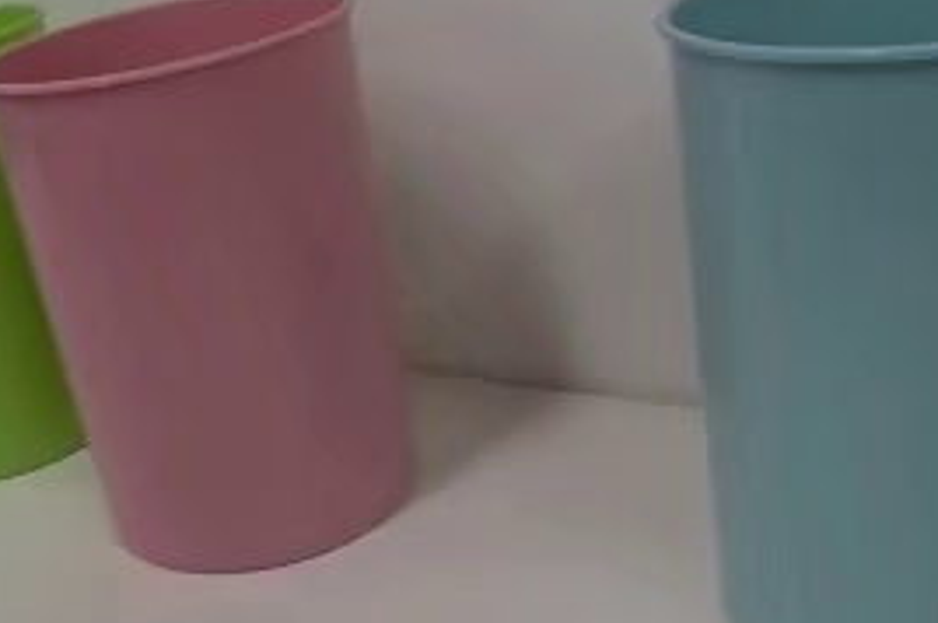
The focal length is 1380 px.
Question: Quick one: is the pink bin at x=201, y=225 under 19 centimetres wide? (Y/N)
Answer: Y

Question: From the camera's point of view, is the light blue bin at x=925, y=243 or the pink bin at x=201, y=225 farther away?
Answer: the pink bin

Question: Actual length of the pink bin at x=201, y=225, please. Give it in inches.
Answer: about 10.5 inches

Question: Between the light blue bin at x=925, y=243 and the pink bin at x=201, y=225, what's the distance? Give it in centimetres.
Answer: about 26.6 centimetres

